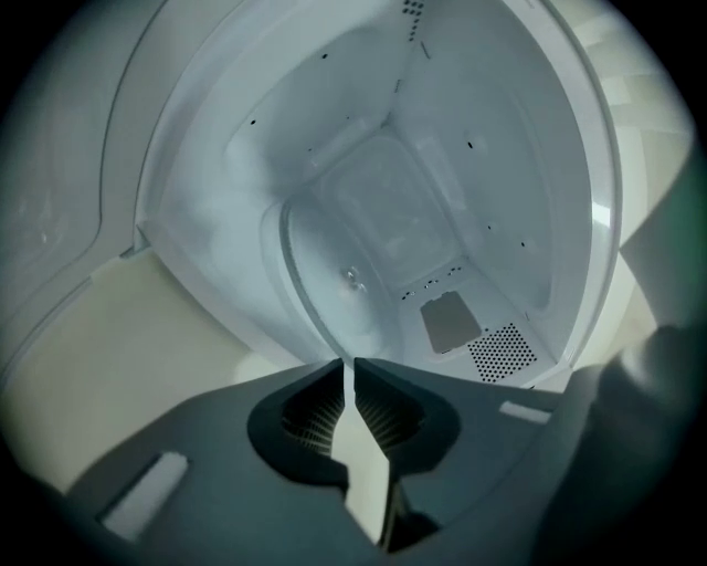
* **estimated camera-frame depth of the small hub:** 23.7 cm
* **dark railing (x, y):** not in view
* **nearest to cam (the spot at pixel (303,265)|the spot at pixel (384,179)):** the spot at pixel (303,265)
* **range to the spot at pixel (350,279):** 22.5 cm
